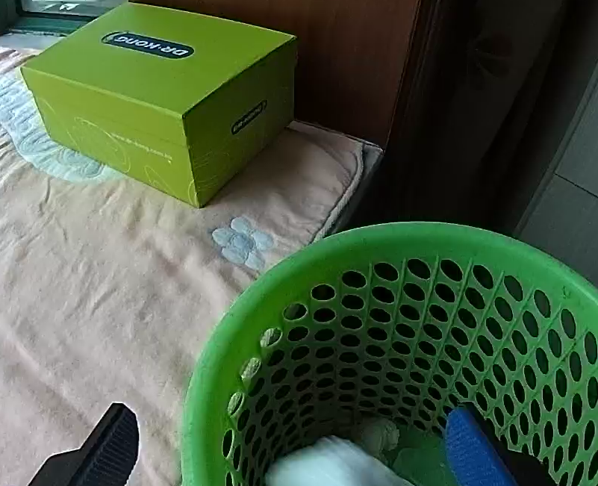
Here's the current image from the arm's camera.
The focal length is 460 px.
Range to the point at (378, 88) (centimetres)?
approximately 38.9 cm
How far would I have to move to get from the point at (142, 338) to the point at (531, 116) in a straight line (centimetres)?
approximately 66.8 cm
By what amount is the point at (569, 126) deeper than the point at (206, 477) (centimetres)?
approximately 35.9 cm
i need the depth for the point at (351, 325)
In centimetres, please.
approximately 32.3 cm
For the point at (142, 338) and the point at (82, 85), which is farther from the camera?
the point at (82, 85)
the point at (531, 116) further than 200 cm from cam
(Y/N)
N
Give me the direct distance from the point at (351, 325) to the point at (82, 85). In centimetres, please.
approximately 27.3 cm
